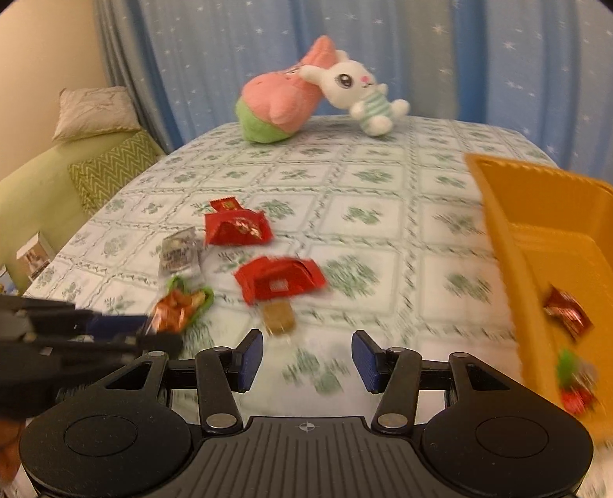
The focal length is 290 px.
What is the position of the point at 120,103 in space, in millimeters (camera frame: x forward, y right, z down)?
(1057, -875, -708)

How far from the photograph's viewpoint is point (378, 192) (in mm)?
323

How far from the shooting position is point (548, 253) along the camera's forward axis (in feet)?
0.70

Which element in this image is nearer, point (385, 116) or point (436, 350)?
point (436, 350)

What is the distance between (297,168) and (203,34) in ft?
2.88

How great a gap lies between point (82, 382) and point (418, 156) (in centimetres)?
44.2

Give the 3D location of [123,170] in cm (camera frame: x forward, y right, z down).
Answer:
(102.1, -75.9, -34.0)

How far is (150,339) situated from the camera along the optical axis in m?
0.16

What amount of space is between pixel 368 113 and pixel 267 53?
551 millimetres

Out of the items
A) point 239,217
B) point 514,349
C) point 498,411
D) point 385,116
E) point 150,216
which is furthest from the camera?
point 385,116

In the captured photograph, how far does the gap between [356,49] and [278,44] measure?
0.26 metres

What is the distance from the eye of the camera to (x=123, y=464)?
35mm

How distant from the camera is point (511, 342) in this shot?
0.510ft

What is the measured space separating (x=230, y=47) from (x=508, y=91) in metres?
0.85

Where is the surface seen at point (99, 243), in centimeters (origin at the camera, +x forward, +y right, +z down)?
(33.6, -29.0, -1.3)

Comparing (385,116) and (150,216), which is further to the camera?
(385,116)

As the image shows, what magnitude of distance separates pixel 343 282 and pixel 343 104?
1.181ft

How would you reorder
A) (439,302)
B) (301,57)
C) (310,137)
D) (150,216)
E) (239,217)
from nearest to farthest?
(439,302)
(239,217)
(150,216)
(310,137)
(301,57)

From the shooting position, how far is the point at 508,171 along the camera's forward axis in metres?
0.23

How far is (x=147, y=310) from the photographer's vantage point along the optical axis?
0.745 ft

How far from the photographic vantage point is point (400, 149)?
0.42m

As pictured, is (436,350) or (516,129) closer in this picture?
(436,350)

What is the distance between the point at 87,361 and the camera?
98 mm
